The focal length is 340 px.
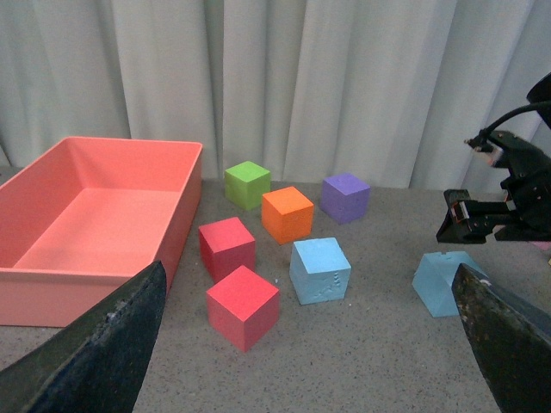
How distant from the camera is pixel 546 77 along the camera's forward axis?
1.006 feet

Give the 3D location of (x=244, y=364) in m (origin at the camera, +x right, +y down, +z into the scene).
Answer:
(-0.033, 0.167, 0.375)

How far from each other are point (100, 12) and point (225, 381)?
606mm

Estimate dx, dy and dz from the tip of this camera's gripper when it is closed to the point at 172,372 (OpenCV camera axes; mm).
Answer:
(-119, 153, 260)

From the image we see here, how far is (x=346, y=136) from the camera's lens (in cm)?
68.6

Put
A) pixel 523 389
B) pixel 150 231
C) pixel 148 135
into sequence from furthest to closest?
pixel 148 135, pixel 150 231, pixel 523 389

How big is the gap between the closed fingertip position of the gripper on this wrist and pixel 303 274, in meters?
0.339

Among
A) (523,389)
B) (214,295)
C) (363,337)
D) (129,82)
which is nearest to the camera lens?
(523,389)

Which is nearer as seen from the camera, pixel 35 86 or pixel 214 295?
pixel 214 295

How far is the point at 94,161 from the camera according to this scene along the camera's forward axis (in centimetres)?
62.5

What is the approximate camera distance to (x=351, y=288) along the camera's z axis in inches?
18.91

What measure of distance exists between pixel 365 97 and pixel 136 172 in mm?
448

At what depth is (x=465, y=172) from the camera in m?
0.708

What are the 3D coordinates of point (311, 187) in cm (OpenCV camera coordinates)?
(7.5, -5.1, 71.3)

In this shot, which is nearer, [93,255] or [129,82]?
[93,255]

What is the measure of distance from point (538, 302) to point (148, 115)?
710 mm

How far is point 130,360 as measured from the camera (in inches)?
3.13

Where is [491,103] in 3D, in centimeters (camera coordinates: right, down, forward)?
(39.4, -19.7, 62.1)

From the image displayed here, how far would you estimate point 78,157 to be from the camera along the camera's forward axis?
617mm

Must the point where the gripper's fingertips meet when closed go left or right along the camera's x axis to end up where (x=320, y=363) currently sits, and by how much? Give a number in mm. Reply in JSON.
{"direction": "right", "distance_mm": 41}

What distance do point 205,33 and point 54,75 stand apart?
277 millimetres

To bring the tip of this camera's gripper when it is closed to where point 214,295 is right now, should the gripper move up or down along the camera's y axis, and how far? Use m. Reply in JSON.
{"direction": "down", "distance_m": 0.074}

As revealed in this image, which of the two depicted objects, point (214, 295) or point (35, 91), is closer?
point (214, 295)

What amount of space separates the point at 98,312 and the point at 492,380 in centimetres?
9.5

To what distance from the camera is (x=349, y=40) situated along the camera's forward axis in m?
0.588

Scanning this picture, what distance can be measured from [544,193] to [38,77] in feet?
2.586

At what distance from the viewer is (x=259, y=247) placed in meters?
0.545
